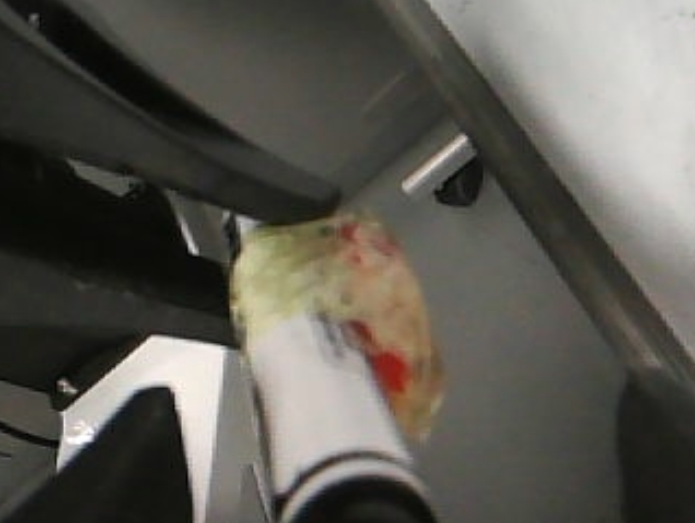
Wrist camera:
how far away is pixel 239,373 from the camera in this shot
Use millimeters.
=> ~501 millimeters
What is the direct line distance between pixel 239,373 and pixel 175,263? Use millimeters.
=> ~311 millimeters
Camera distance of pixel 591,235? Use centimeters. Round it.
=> ~27 centimeters
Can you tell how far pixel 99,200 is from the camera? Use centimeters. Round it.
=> ~20 centimeters
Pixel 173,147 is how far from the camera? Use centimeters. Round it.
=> ~16 centimeters
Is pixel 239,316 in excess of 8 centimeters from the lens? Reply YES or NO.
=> YES
